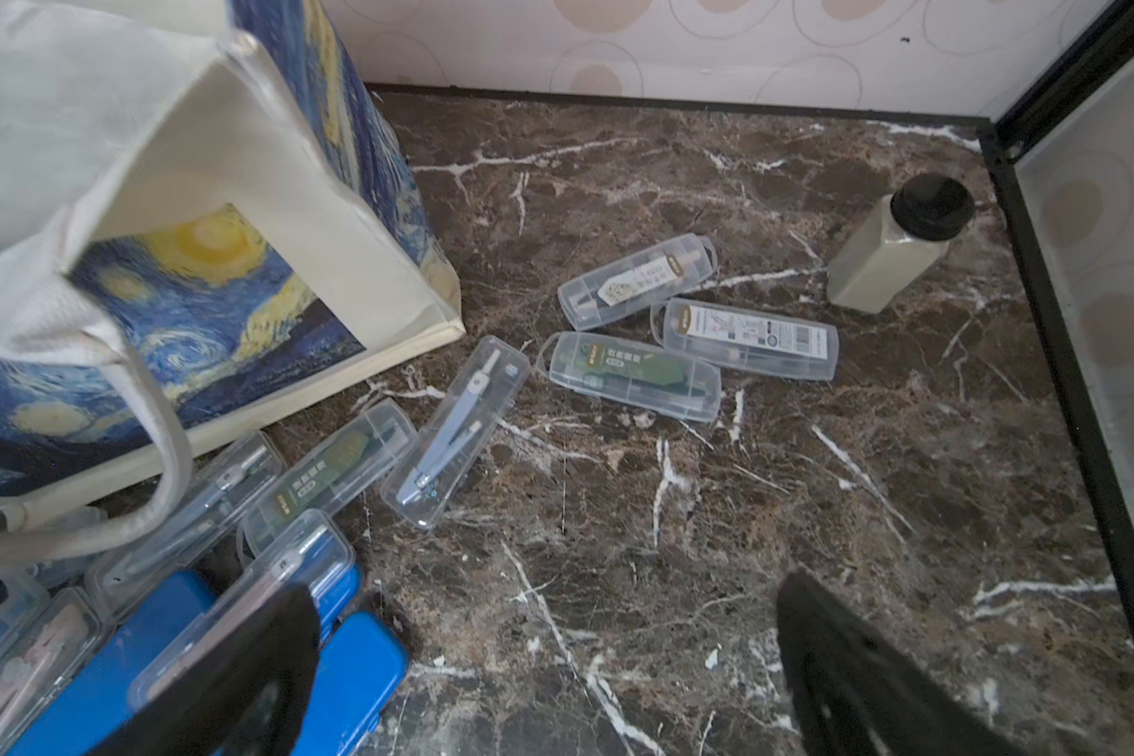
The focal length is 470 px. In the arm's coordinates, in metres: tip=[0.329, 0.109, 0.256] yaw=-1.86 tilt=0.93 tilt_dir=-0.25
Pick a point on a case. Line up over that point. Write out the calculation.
Case: at (418, 488)
Going straight down, the gripper lands at: (566, 595)
Error right in the picture ≈ -0.103 m
Error up in the picture ≈ 0.063 m
Picture right, in the arm's axes = (cos(yaw), sin(yaw)) = (cos(-1.86), sin(-1.86)) = (-0.285, -0.958)
Picture up, in the arm's axes = (-sin(yaw), cos(yaw)) = (0.958, -0.285)
Move = error right × picture right + error up × picture up = -0.103 × (-0.285, -0.958) + 0.063 × (0.958, -0.285) = (0.090, 0.081) m
New position = tip + move = (0.329, 0.109) + (0.090, 0.081) = (0.419, 0.190) m
Length of the move = √(0.090² + 0.081²) = 0.121 m
Already lined up (within 0.02 m)? 0.121 ≥ 0.02, so no
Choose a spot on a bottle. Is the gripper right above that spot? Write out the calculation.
Bottle: at (912, 223)
Going straight down, the gripper lands at: (566, 595)
Error right in the picture ≈ 0.224 m
Error up in the picture ≈ 0.197 m
Picture right, in the arm's axes = (cos(yaw), sin(yaw)) = (cos(-1.86), sin(-1.86)) = (-0.285, -0.958)
Picture up, in the arm's axes = (-sin(yaw), cos(yaw)) = (0.958, -0.285)
Move = error right × picture right + error up × picture up = 0.224 × (-0.285, -0.958) + 0.197 × (0.958, -0.285) = (0.125, -0.271) m
New position = tip + move = (0.329, 0.109) + (0.125, -0.271) = (0.454, -0.162) m
Length of the move = √(0.125² + (-0.271)²) = 0.298 m
Lined up (within 0.02 m)? 0.298 ≥ 0.02, so no
